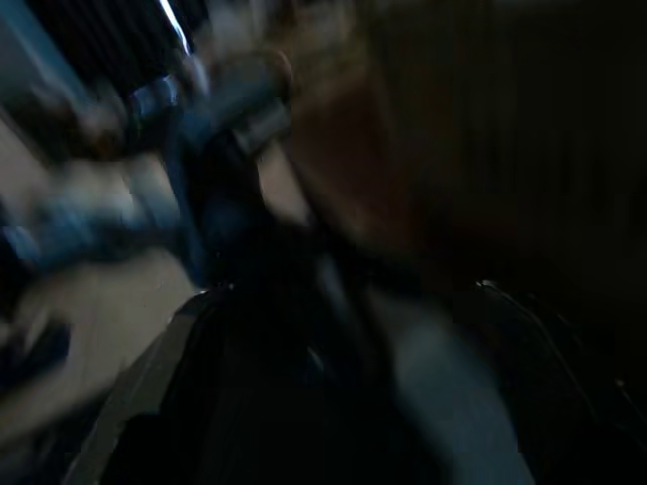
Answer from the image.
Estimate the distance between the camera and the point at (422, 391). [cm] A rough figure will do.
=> 82 cm
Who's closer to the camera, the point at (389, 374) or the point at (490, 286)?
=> The point at (490, 286)
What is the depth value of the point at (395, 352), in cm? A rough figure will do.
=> 85 cm
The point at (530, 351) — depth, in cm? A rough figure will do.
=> 8 cm
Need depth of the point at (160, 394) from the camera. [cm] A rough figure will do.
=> 7 cm
